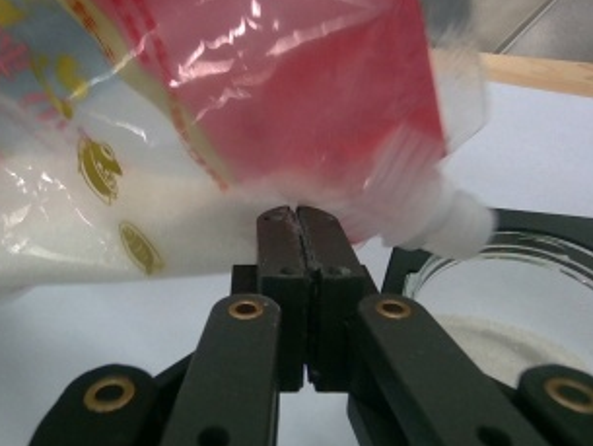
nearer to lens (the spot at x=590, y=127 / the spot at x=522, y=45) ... spot at x=590, y=127
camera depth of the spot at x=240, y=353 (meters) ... 0.060
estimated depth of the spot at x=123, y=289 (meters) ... 0.254
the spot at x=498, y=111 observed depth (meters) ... 0.316
